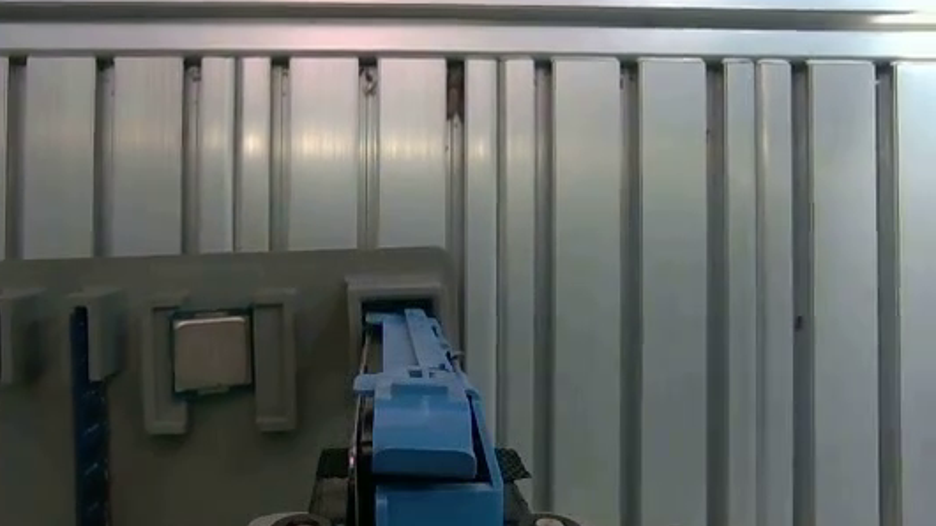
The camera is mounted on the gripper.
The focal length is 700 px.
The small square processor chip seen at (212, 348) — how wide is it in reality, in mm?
Roughly 32 millimetres.

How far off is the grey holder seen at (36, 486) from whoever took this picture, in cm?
It's roughly 30.3 centimetres from the lens.

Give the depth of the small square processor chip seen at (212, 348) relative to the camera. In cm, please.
Close to 29.7 centimetres.

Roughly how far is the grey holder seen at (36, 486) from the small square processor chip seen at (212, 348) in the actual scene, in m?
They're about 0.101 metres apart.

